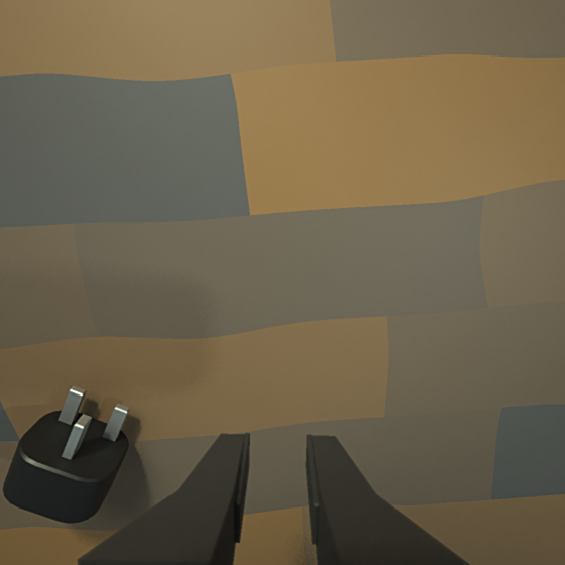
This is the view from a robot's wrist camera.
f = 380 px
how much further back is point (469, 540) compared to the charger at (69, 468)
Measure in cm. No need to be exact. Spell it out. Answer: six centimetres
how much further back is point (451, 444) compared to point (328, 162)
Measure in cm. No need to be exact. Spell it out. Answer: four centimetres
From where the camera stands, is point (116, 77) or point (446, 369) closer? Answer: point (116, 77)
How far away does point (213, 330) sit from the point where this was shot? Measure in cm. No need to be exact. Spell it out. Answer: eighteen centimetres
Estimate the real-world distance between point (451, 444) and the charger at (69, 468). Measure in cm. No need to be exact. Spell it out. Answer: nineteen centimetres
